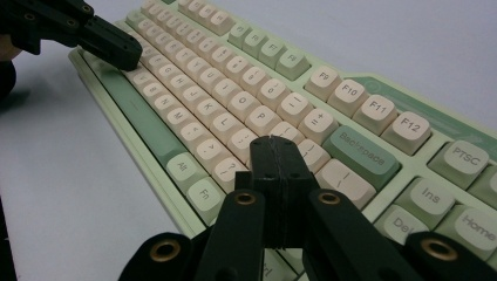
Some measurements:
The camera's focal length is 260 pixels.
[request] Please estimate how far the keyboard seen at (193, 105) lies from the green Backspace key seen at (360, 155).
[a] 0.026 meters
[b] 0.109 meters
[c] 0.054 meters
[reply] [b] 0.109 meters
